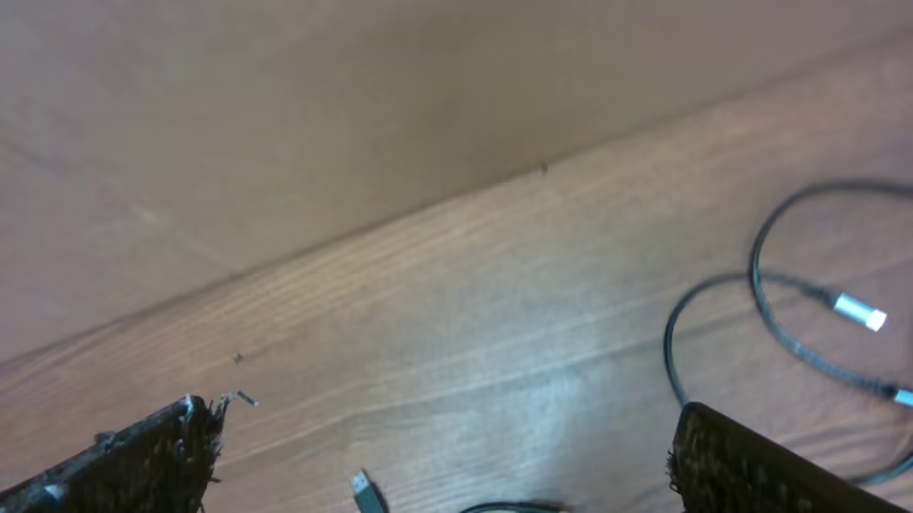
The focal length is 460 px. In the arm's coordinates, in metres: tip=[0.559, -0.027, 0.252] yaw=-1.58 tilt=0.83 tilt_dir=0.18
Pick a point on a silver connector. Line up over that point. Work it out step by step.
Silver connector: pixel (850, 307)
Spot straight below the gripper: (528, 435)
Gap right in the image ≈ 0.220 m
Gap up in the image ≈ 0.081 m
Image right, in the arm's axes = (cos(yaw), sin(yaw)) = (cos(-1.58), sin(-1.58)) = (-0.009, -1.000)
Image up, in the arm's axes = (-sin(yaw), cos(yaw)) = (1.000, -0.009)
Move = gap right × image right + gap up × image up = 0.220 × (-0.009, -1.000) + 0.081 × (1.000, -0.009) = (0.079, -0.221) m
Goal = tip + move = (0.559, -0.027) + (0.079, -0.221) = (0.638, -0.248) m
Length of the move = √(0.079² + (-0.221)²) = 0.235 m
Lined up before the move (within 0.02 m)? 0.235 ≥ 0.02, so no
